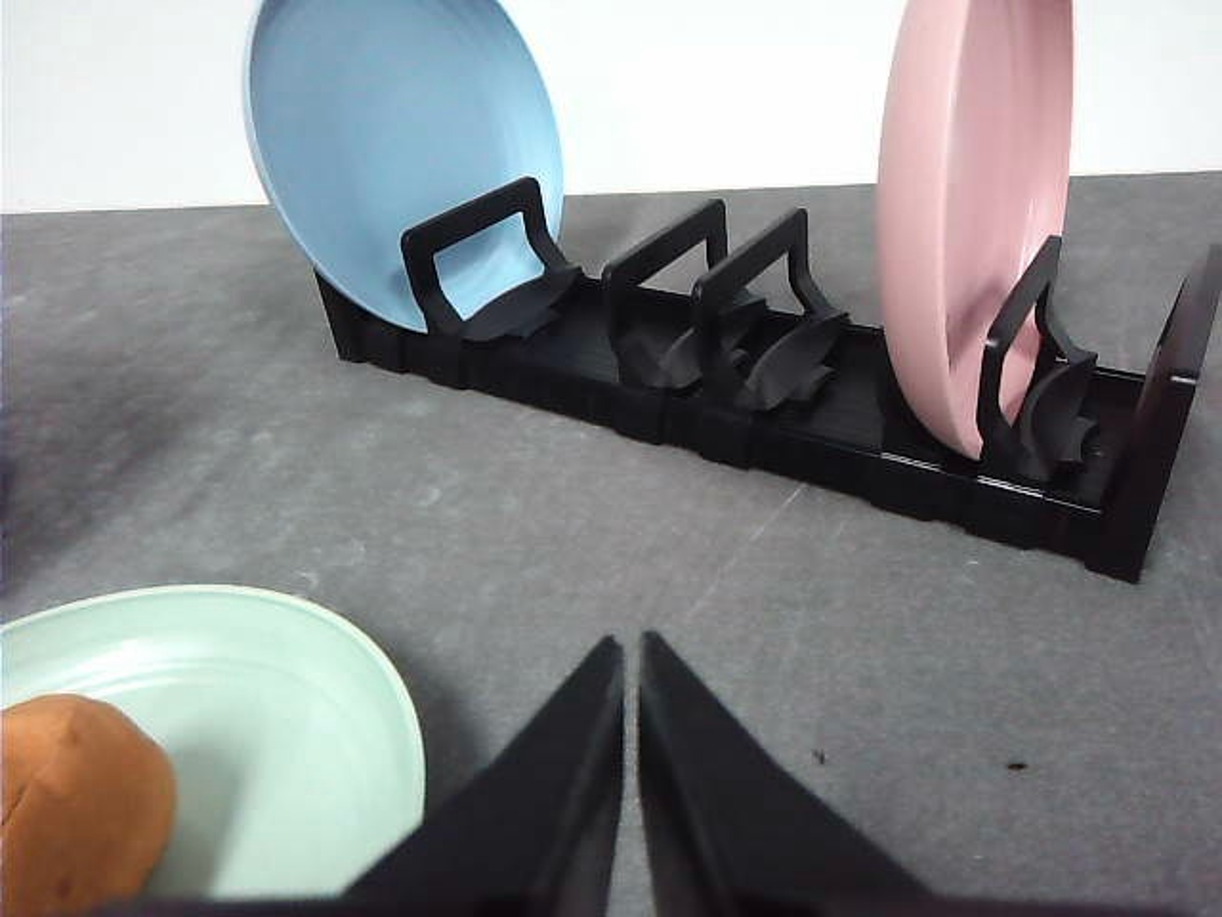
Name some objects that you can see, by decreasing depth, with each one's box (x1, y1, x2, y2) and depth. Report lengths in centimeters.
light blue plate: [244, 0, 563, 331]; 44.4 cm
black dish rack: [319, 178, 1222, 583]; 42.6 cm
pink plate: [876, 0, 1073, 458]; 35.5 cm
light green plate: [0, 586, 424, 898]; 25.6 cm
orange-brown bread roll: [0, 695, 176, 917]; 19.9 cm

